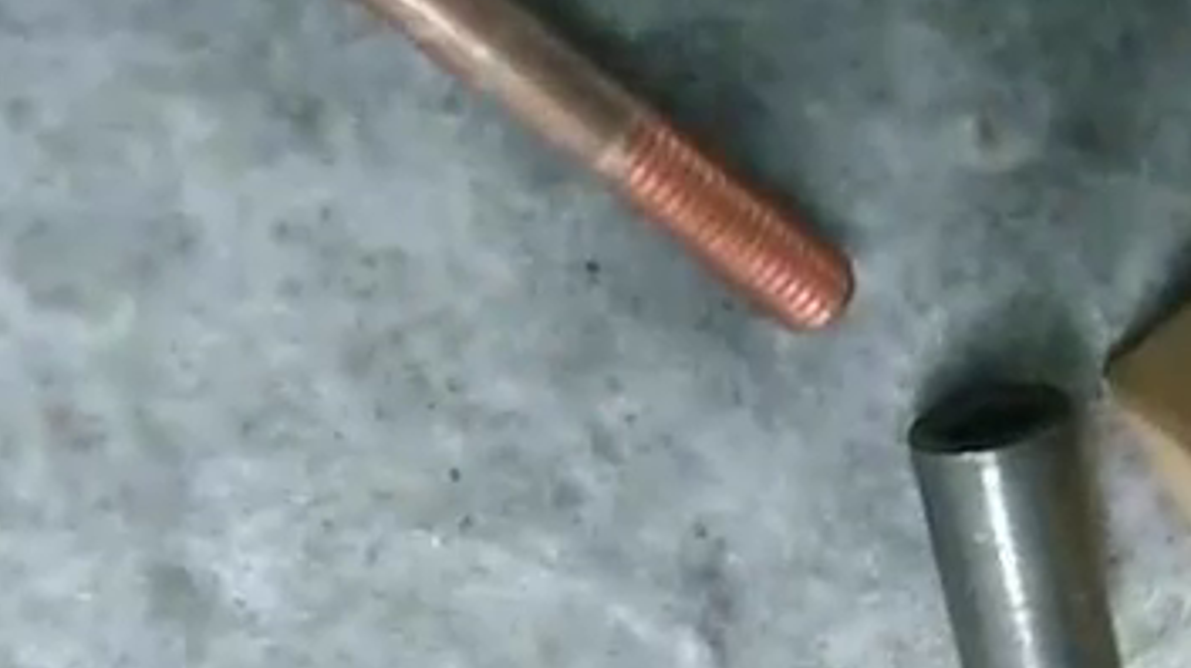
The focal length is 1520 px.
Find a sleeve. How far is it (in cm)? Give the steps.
Position in the image: (1020, 558)
Edge pixels: (936, 569), (1103, 528)
Size in the image = √((1103 - 936)² + (569 - 528)²) = 172 px
True size ≈ 1.8 cm
Distance = focal length · true size / size in the image = 1520 · 1.8 / 172 = 15.9 cm
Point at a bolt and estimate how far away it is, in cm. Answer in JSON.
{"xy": [474, 25], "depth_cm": 13.3}
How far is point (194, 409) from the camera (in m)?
0.147
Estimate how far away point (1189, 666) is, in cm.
18.9
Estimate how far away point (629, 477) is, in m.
0.161
